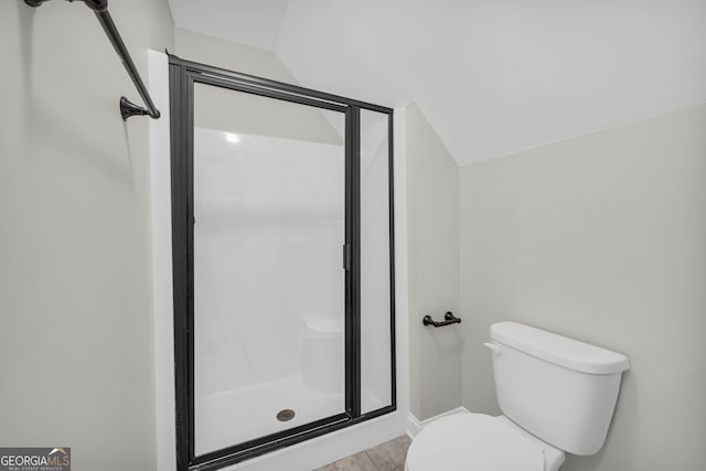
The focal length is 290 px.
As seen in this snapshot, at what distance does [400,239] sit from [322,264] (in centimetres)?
48

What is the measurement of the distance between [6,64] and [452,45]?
132cm

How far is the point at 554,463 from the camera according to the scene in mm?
1020

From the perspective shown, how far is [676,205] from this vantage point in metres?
0.91

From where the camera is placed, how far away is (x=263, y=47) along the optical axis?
1.78m

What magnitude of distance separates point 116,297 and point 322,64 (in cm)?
146

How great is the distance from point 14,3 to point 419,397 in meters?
1.89

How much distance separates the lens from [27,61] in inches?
17.2

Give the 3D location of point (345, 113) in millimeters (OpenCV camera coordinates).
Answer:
(-38, -652, 1521)

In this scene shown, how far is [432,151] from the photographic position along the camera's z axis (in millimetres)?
1587

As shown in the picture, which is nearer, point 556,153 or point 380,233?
point 556,153

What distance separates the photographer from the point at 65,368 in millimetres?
533

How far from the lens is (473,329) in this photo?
5.28ft

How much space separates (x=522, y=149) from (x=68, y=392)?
1.70m

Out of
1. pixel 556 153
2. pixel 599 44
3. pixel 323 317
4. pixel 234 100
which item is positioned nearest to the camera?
pixel 599 44

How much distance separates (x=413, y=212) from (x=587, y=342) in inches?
36.2

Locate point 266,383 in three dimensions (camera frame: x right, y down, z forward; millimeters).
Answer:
(-536, 915, 1770)

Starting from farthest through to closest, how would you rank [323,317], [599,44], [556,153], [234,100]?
[323,317] → [234,100] → [556,153] → [599,44]

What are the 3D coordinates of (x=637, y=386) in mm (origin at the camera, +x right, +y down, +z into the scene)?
(999, 532, 1006)

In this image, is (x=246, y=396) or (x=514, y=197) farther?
(x=246, y=396)

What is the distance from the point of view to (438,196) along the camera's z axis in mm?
1604

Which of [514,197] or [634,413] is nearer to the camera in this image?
[634,413]

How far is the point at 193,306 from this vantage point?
121 centimetres
